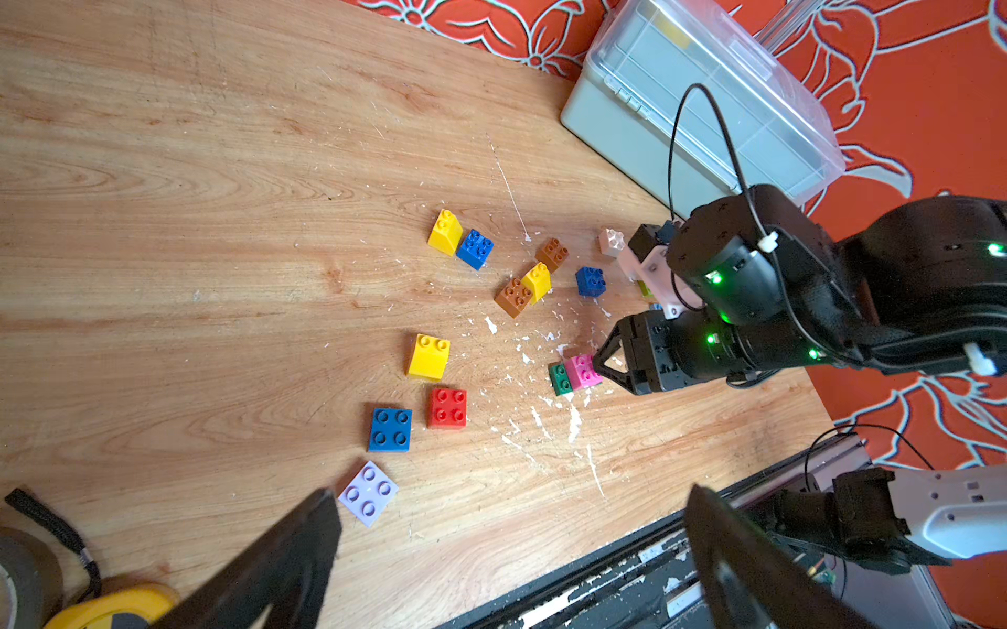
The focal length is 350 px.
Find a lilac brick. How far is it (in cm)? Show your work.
Location: (372, 490)
Opposite edges: (352, 480), (385, 507)
Apparent size = sqrt((385 - 352)^2 + (507 - 480)^2) = 43 px
Actual size: about 3.1 cm
Distance = focal length * actual size / apparent size = 350 * 3.1 / 43 = 25.2 cm
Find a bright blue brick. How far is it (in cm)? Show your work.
Location: (393, 420)
Opposite edges: (372, 429), (410, 432)
Apparent size = sqrt((410 - 372)^2 + (432 - 429)^2) = 38 px
Actual size: about 3.1 cm
Distance = focal length * actual size / apparent size = 350 * 3.1 / 38 = 28.6 cm
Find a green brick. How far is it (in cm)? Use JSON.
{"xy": [557, 372], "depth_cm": 39.7}
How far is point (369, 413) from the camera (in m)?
0.309
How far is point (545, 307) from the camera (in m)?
0.440
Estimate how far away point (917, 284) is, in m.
0.194
